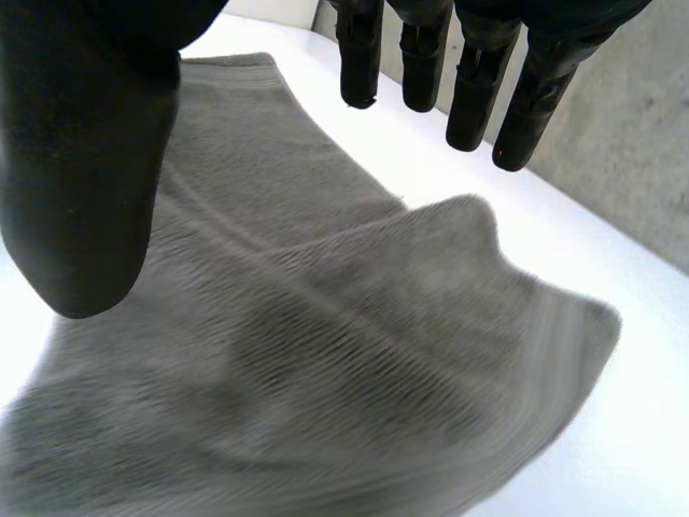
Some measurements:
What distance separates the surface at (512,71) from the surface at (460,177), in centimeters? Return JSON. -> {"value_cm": 25.0}
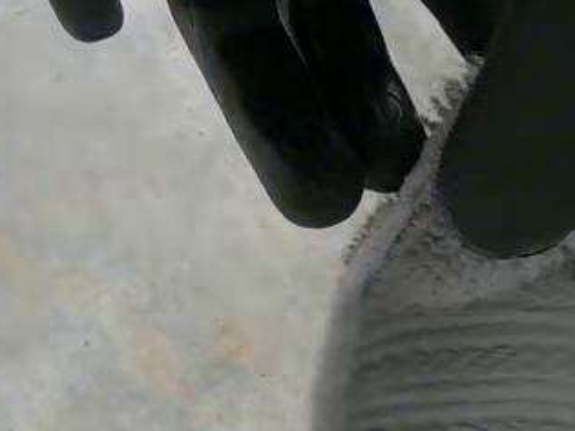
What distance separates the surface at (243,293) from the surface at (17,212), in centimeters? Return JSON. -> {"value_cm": 19.5}
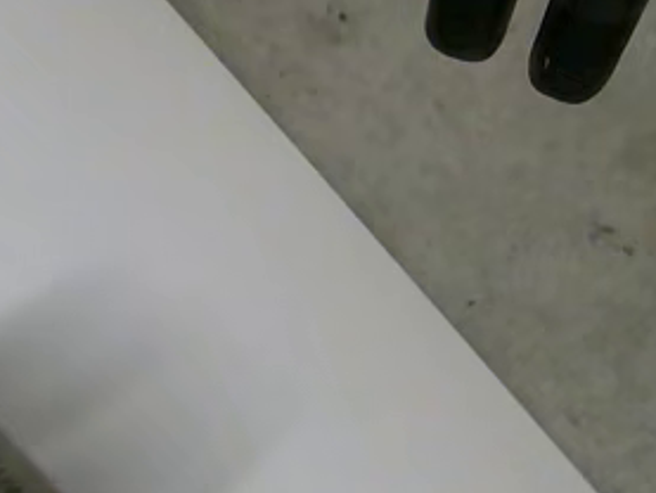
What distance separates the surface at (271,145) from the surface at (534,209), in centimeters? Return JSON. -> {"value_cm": 16.4}
